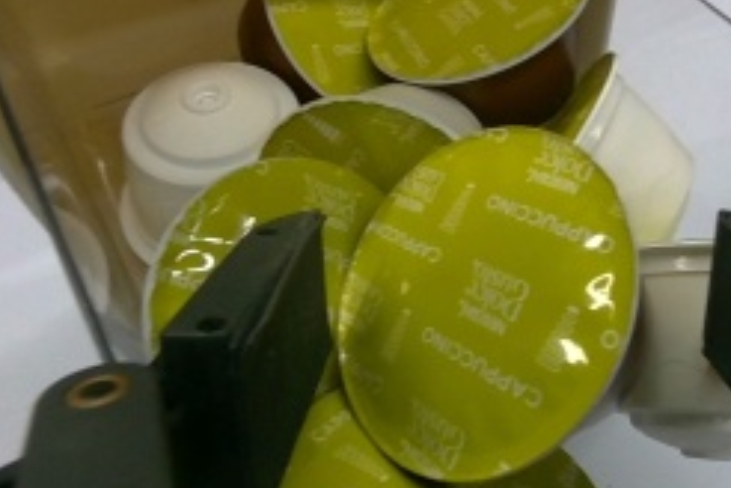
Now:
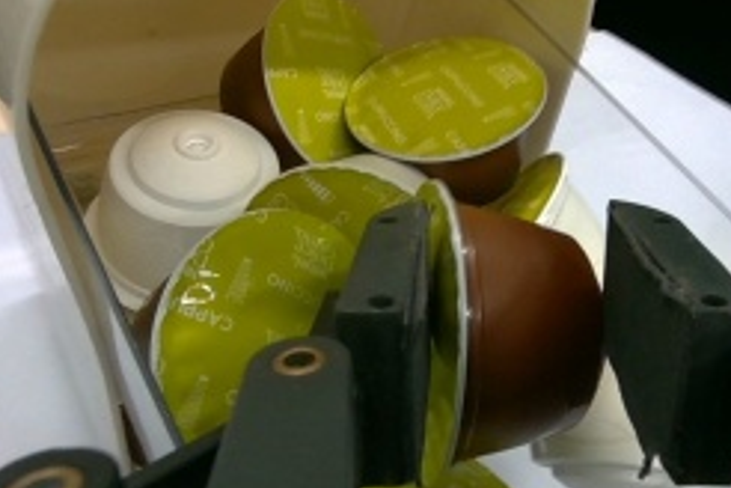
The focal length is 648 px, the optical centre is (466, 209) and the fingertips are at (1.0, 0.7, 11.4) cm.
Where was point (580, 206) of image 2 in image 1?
[641, 108]
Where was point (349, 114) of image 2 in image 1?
[371, 43]
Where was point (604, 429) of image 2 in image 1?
[692, 377]
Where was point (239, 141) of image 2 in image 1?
[251, 88]
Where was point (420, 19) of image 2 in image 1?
out of view
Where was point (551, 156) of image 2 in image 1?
[605, 57]
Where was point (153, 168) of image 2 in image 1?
[163, 129]
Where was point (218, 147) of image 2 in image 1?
[228, 97]
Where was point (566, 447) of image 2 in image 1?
[646, 395]
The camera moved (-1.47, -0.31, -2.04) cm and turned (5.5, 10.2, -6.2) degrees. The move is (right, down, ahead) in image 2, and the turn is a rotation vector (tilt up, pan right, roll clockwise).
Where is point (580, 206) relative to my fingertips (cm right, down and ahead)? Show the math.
Match in image 1: (641, 108)
Lens distortion: small
With the camera's turn undone = (641, 108) rotated by (-5.5, -10.2, 6.2) degrees = (527, 186)
Parallax in x = 527 - 580 = -53 px
Pixels from centre = 527 - 466 = 61 px
Depth = (focal length * move right - pixels from centre * move ahead) / parallax = (648 * (-1.47) - 61 * (-2.04)) / (-53) = (-952.56 - (-124.44)) / (-53) = -828.12 / (-53) = 15.6 cm
Right of the camera = (x - centre x) * depth / focal length = (580 - 466) * 15.6 / 648 = 2.7 cm
Down from the camera = (y - centre y) * depth / focal length = (206 - 209) * 15.6 / 648 = -0.1 cm
From the fingertips = (right, down, depth) - fingertips = (2.7, -0.1, 15.6) - (1.0, 0.7, 11.4) = (1.7, -0.8, 4.2) cm
Between the fingers? no
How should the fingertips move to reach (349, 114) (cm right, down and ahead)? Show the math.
Match in image 1: (371, 43)
Lens distortion: small
With the camera's turn undone = (371, 43) rotated by (-5.5, -10.2, 6.2) degrees = (268, 87)
Parallax in x = 268 - 349 = -81 px
Pixels from centre = 268 - 466 = -198 px
Depth = (focal length * move right - pixels from centre * move ahead) / parallax = (648 * (-1.47) - (-198) * (-2.04)) / (-81) = (-952.56 - 403.92) / (-81) = -1356.48 / (-81) = 16.7 cm
Right of the camera = (x - centre x) * depth / focal length = (349 - 466) * 16.7 / 648 = -3.0 cm
Down from the camera = (y - centre y) * depth / focal length = (114 - 209) * 16.7 / 648 = -2.4 cm
From the fingertips = (right, down, depth) - fingertips = (-3.0, -2.4, 16.7) - (1.0, 0.7, 11.4) = (-4.0, -3.1, 5.3) cm
Between the fingers? no
